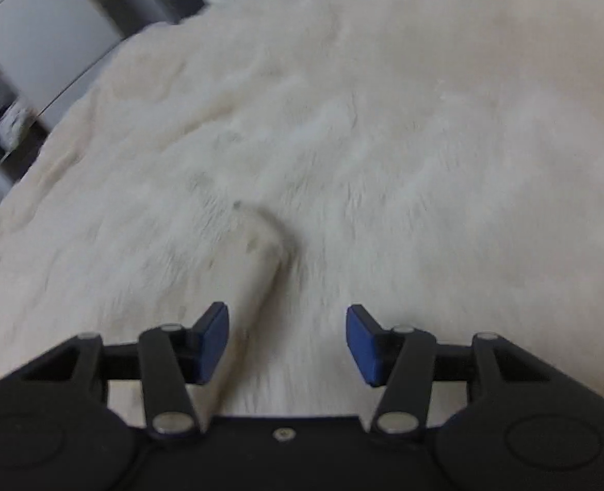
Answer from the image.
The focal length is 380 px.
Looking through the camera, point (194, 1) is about 1.20 m away.
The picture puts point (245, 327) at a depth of 0.22 m.
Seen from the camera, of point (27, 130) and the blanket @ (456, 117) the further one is point (27, 130).
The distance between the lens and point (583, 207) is 0.15 m.
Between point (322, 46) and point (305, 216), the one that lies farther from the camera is point (322, 46).
